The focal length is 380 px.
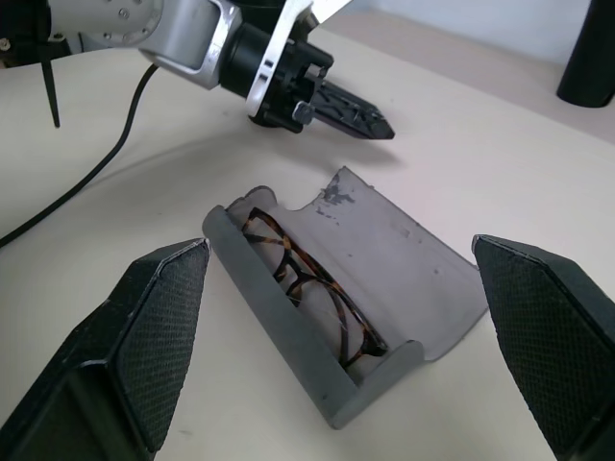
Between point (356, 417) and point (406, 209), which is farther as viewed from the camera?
point (406, 209)

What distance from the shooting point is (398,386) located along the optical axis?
0.634 feet

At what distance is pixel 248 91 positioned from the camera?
28.5 centimetres

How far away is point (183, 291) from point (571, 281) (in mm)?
76

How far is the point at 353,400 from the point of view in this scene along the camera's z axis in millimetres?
168

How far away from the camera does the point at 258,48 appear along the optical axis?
0.898 ft

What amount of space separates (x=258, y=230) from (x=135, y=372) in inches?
7.63

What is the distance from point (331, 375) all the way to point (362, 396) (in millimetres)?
18

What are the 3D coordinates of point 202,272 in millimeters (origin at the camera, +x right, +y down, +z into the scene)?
(-26, 11, 98)

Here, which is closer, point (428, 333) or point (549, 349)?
point (549, 349)

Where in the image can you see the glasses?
(301, 284)

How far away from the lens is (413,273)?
24.9 centimetres

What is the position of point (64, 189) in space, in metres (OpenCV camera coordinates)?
(-0.205, -0.035, 0.323)

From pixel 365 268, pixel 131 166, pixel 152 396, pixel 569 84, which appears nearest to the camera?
pixel 152 396

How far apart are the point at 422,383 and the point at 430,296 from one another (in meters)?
0.058

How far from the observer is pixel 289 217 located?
0.295 meters

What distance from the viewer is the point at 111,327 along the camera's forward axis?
6.0 cm

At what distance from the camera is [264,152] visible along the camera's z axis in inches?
14.40
